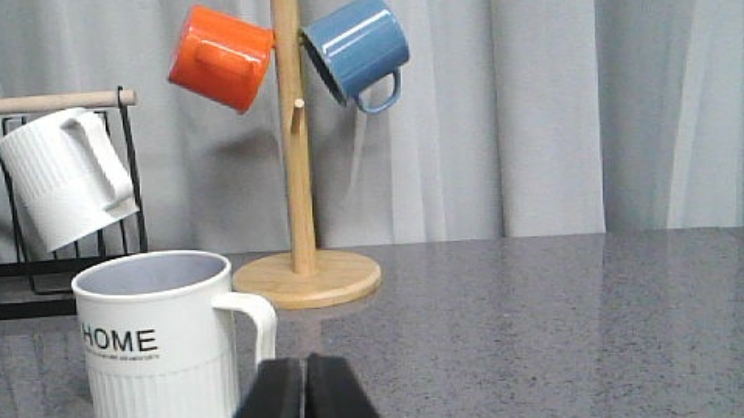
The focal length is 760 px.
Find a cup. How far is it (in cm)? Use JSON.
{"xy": [162, 358], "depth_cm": 37.6}
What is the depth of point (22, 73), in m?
0.80
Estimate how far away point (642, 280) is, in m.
0.62
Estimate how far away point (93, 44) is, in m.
0.78
